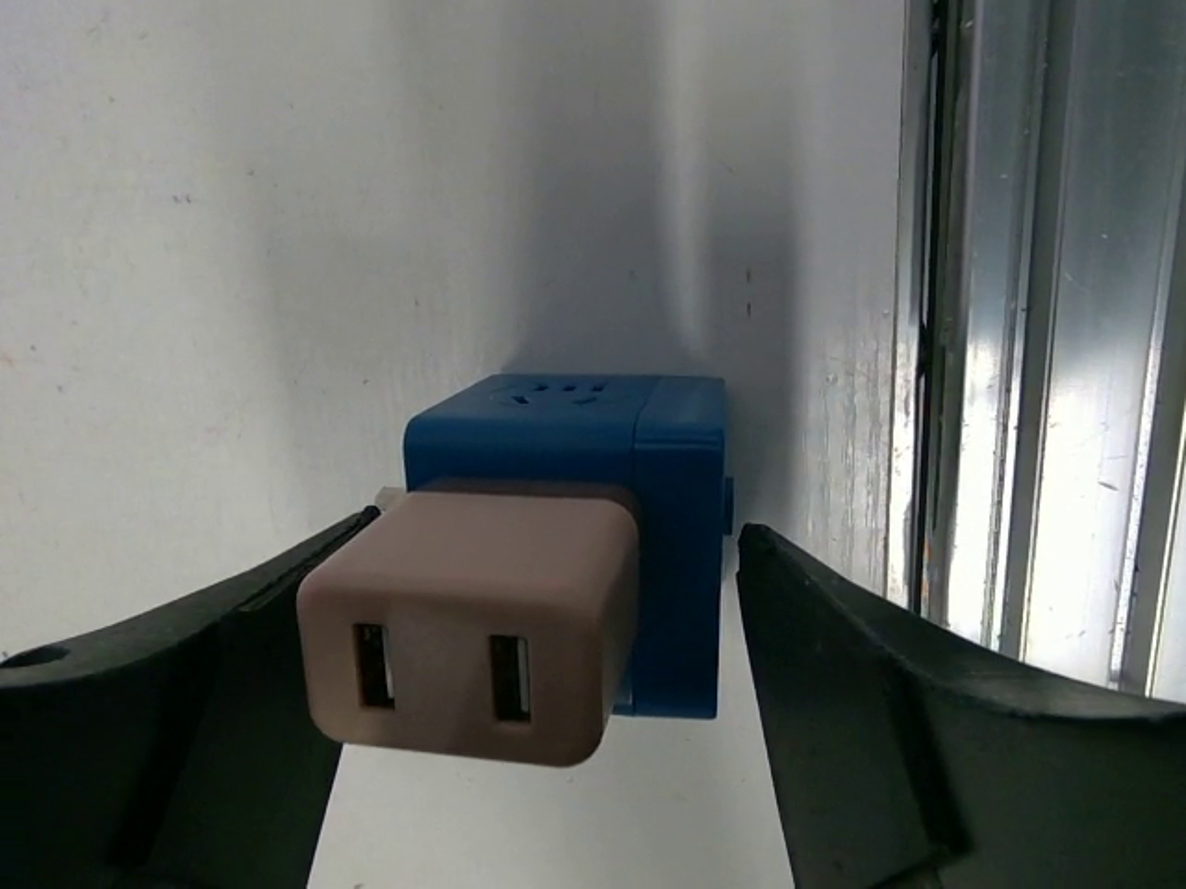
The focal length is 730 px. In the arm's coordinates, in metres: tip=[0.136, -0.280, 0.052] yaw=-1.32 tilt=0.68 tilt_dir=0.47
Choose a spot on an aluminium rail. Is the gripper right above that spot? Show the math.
Aluminium rail: pixel (1038, 371)
Where the gripper would land: (561, 535)
Error right in the image ≈ 0.102 m
Error up in the image ≈ 0.032 m
Image right, in the arm's axes = (cos(yaw), sin(yaw)) = (cos(-1.32), sin(-1.32)) = (0.248, -0.969)
Image up, in the arm's axes = (-sin(yaw), cos(yaw)) = (0.969, 0.248)
Move = error right × image right + error up × image up = 0.102 × (0.248, -0.969) + 0.032 × (0.969, 0.248) = (0.056, -0.091) m
Target = tip + move = (0.136, -0.280) + (0.056, -0.091) = (0.192, -0.371) m
Distance to move = √(0.056² + (-0.091)²) = 0.107 m
Lined up (within 0.02 m)? 0.107 ≥ 0.02, so no
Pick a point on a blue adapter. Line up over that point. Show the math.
Blue adapter: pixel (668, 538)
Where the gripper would land: (561, 535)
Error right in the image ≈ 0.022 m
Error up in the image ≈ 0.007 m
Image right, in the arm's axes = (cos(yaw), sin(yaw)) = (cos(-1.32), sin(-1.32)) = (0.248, -0.969)
Image up, in the arm's axes = (-sin(yaw), cos(yaw)) = (0.969, 0.248)
Move = error right × image right + error up × image up = 0.022 × (0.248, -0.969) + 0.007 × (0.969, 0.248) = (0.012, -0.020) m
Target = tip + move = (0.136, -0.280) + (0.012, -0.020) = (0.148, -0.300) m
Distance to move = √(0.012² + (-0.020)²) = 0.023 m
Lined up to begin with (within 0.02 m)? 0.023 ≥ 0.02, so no
